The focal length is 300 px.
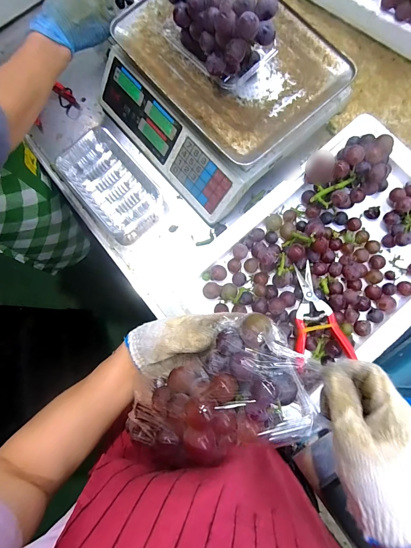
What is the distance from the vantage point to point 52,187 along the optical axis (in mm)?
582

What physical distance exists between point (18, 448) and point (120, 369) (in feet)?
0.409

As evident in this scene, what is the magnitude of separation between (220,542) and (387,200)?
0.544 metres

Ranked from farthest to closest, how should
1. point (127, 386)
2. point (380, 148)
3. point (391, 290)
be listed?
point (391, 290) → point (380, 148) → point (127, 386)

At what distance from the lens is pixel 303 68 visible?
0.465 metres

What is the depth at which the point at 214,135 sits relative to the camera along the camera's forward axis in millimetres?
448

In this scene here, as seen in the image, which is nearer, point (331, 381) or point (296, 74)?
point (331, 381)

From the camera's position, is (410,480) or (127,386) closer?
(410,480)

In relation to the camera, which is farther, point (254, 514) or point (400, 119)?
point (400, 119)

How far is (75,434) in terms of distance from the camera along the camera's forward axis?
0.327 metres

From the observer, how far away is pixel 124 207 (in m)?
0.536

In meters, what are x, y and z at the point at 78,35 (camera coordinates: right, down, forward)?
(-0.201, -0.378, 0.474)

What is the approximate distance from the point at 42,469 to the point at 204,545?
202 mm

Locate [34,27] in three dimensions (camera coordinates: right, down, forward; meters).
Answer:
(-0.250, -0.361, 0.437)

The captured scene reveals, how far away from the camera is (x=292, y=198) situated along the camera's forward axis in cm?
52.3

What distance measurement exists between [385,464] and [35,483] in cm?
32.2

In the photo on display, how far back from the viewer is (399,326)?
18.45 inches

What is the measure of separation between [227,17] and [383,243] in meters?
0.405

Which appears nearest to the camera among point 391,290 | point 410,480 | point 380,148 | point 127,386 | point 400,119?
point 410,480

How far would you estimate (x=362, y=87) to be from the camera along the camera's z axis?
0.580 m

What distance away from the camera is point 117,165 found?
0.550 meters

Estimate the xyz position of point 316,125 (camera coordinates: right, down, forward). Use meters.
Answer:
(0.179, -0.239, 0.480)

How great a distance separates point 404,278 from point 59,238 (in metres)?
0.683
